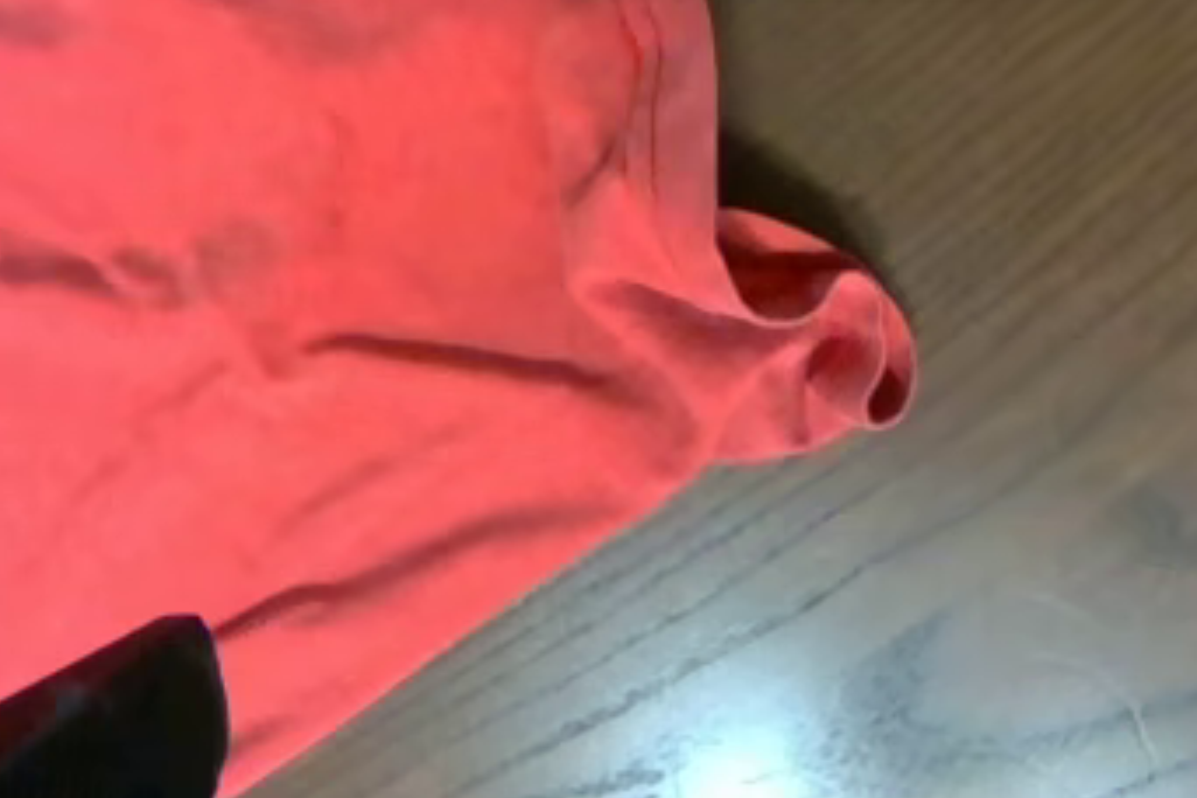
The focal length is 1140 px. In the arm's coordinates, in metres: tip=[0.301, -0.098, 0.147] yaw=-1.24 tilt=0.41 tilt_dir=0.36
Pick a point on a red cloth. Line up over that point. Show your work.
Red cloth: pixel (211, 309)
Where the gripper would land: (787, 433)
Offset right in the picture ≈ -0.128 m
Offset up in the picture ≈ 0.027 m
Picture right, in the arm's axes = (cos(yaw), sin(yaw)) = (cos(-1.24), sin(-1.24)) = (0.325, -0.946)
Picture up, in the arm's axes = (-sin(yaw), cos(yaw)) = (0.946, 0.325)
Move = offset right × picture right + offset up × picture up = -0.128 × (0.325, -0.946) + 0.027 × (0.946, 0.325) = (-0.016, 0.130) m
Goal = tip + move = (0.301, -0.098) + (-0.016, 0.130) = (0.285, 0.032) m
Distance to move = √((-0.016)² + 0.130²) = 0.131 m
Lined up before moving (within 0.02 m)? 0.131 ≥ 0.02, so no
